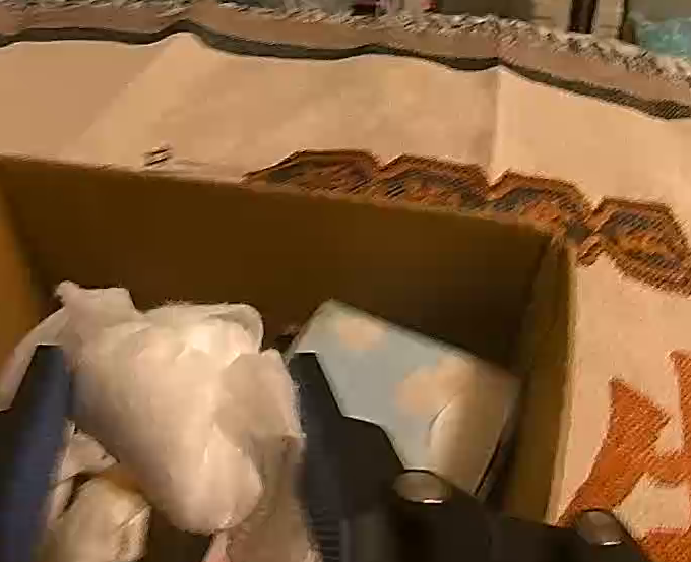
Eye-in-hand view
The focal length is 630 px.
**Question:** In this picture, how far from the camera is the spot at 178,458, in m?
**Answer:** 0.103 m.

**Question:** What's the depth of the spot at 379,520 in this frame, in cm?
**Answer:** 8.1 cm.

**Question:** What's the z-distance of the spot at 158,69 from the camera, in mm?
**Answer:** 408 mm.

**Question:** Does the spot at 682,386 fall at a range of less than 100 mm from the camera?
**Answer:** No.

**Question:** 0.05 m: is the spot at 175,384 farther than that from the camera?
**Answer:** Yes.

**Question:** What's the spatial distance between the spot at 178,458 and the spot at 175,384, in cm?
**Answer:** 1.3 cm.

